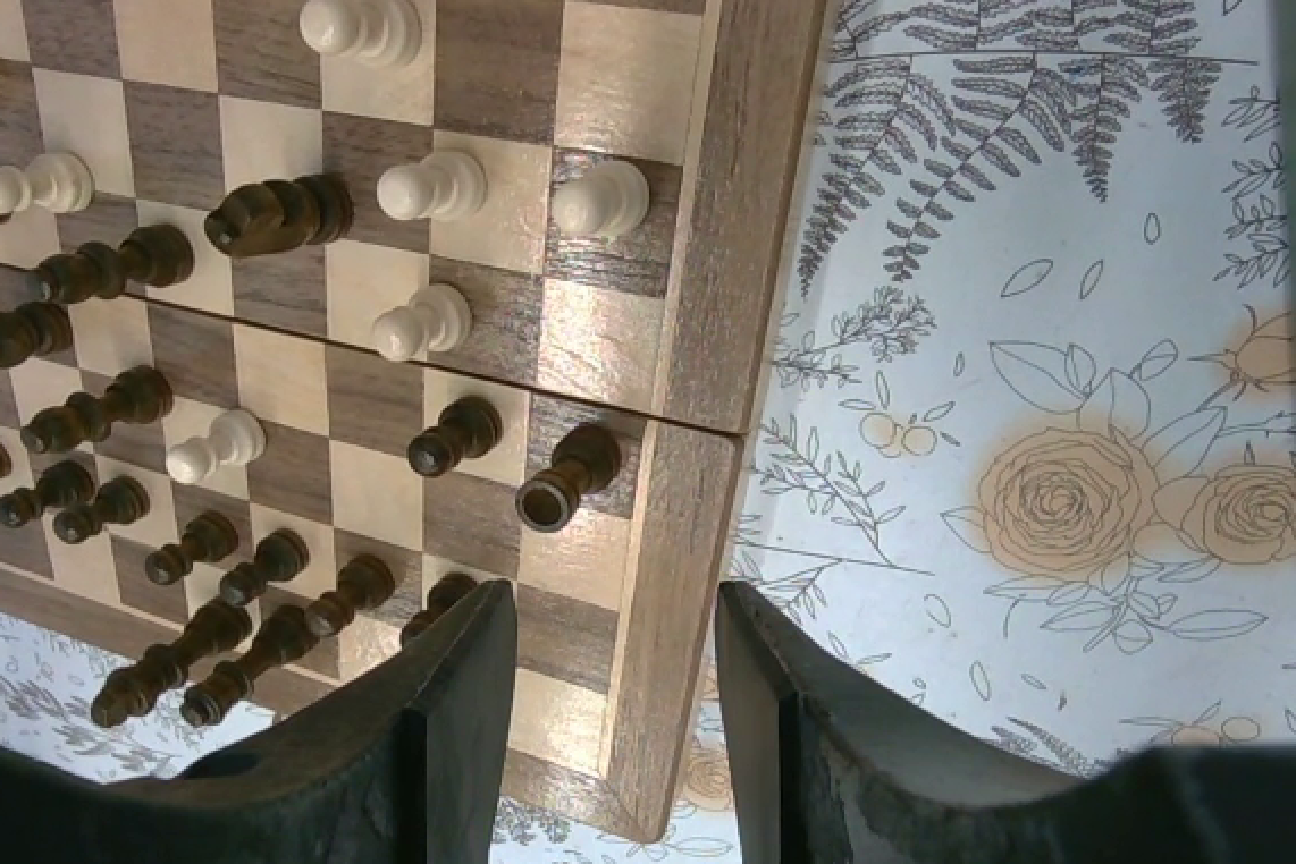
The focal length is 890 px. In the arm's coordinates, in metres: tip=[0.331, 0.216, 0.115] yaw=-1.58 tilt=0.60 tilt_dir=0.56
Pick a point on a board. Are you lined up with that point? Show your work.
Board: at (153, 60)
Where the gripper would land, going straight down: (724, 459)
Gap right in the picture ~ -0.150 m
Gap up in the picture ~ 0.095 m
Picture right, in the arm's axes = (cos(yaw), sin(yaw)) = (cos(-1.58), sin(-1.58)) = (-0.009, -1.000)
Picture up, in the arm's axes = (-sin(yaw), cos(yaw)) = (1.000, -0.009)
Move = gap right * picture right + gap up * picture up = -0.150 * (-0.009, -1.000) + 0.095 * (1.000, -0.009) = (0.096, 0.149) m
New position = tip + move = (0.331, 0.216) + (0.096, 0.149) = (0.427, 0.365) m
Distance to move = sqrt(0.096**2 + 0.149**2) = 0.177 m
Lined up (within 0.02 m)? 0.177 >= 0.02, so no
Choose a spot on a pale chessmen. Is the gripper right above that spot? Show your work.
Pale chessmen: at (234, 441)
Where the gripper would land, going straight down: (724, 459)
Gap right in the picture ~ -0.140 m
Gap up in the picture ~ -0.006 m (measured parallel to the ground, though from here the point appears above the landing spot)
Picture right, in the arm's axes = (cos(yaw), sin(yaw)) = (cos(-1.58), sin(-1.58)) = (-0.009, -1.000)
Picture up, in the arm's axes = (-sin(yaw), cos(yaw)) = (1.000, -0.009)
Move = gap right * picture right + gap up * picture up = -0.140 * (-0.009, -1.000) + (-0.006) * (1.000, -0.009) = (-0.005, 0.140) m
New position = tip + move = (0.331, 0.216) + (-0.005, 0.140) = (0.326, 0.356) m
Distance to move = sqrt((-0.005)**2 + 0.140**2) = 0.140 m
Lined up (within 0.02 m)? 0.140 >= 0.02, so no
